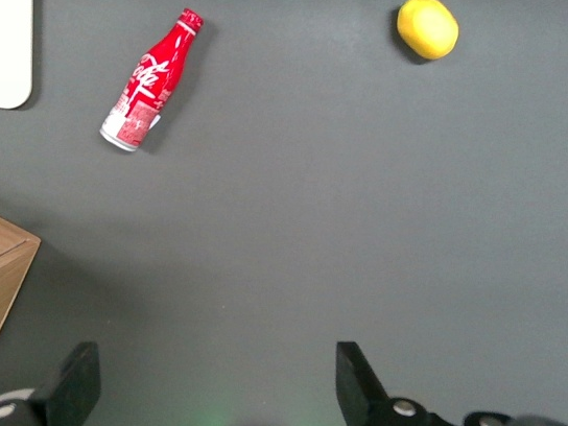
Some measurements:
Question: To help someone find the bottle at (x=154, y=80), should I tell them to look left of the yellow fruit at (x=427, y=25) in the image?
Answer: Yes

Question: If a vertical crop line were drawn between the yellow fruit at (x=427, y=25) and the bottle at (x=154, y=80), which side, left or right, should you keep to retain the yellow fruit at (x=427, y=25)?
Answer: Right

